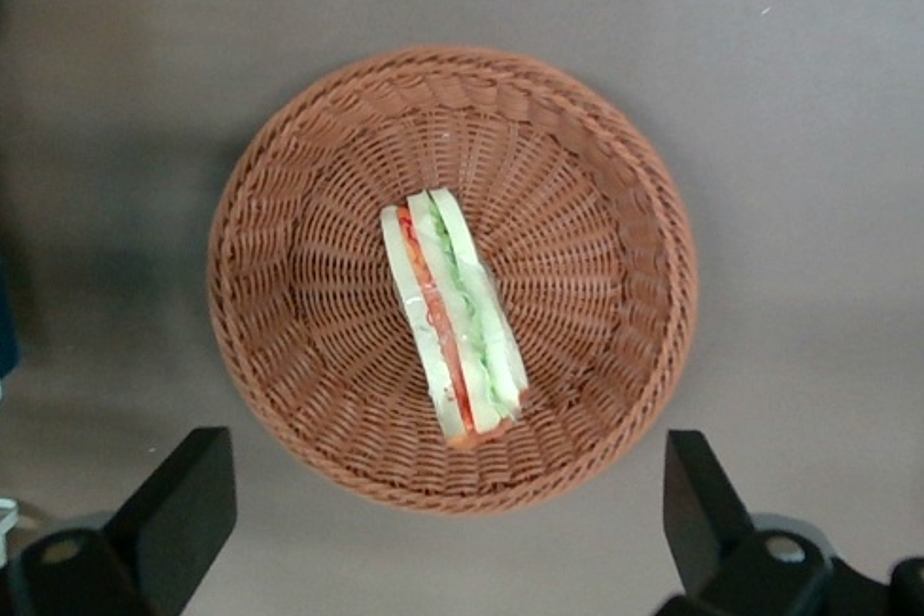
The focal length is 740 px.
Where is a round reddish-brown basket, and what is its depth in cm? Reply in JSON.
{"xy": [590, 148], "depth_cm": 44.0}
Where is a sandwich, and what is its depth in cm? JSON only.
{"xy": [450, 318], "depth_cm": 40.3}
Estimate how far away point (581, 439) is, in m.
0.466
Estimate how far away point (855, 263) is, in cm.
48.2
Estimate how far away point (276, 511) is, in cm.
53.1
